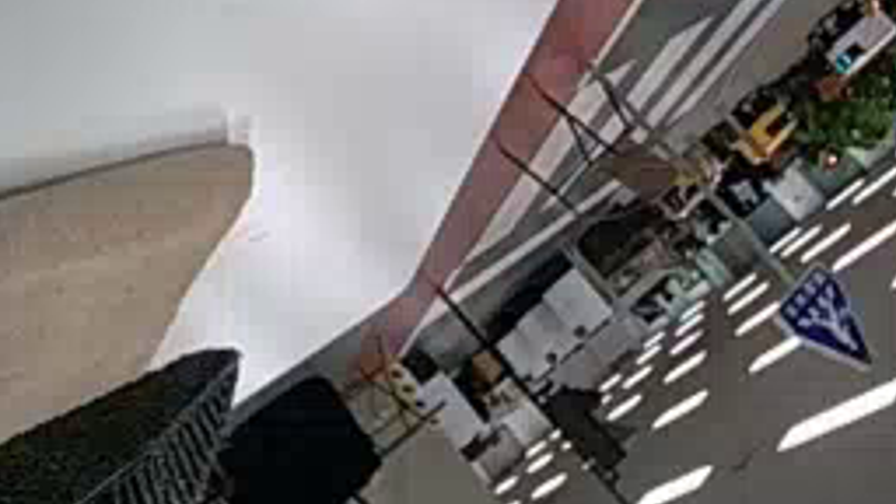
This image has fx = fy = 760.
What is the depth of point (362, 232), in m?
0.811
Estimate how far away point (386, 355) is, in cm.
615.4
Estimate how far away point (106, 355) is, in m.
0.570
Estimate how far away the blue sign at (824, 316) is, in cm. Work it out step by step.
Physical span ≈ 47.3 cm
Endpoints: (794, 287), (871, 363)
Span in pixels = sqrt((871 - 794)^2 + (363 - 287)^2) = 108 px
Distance = focal length * physical span / span in pixels = 760 * 47.3 / 108 = 332.9 cm
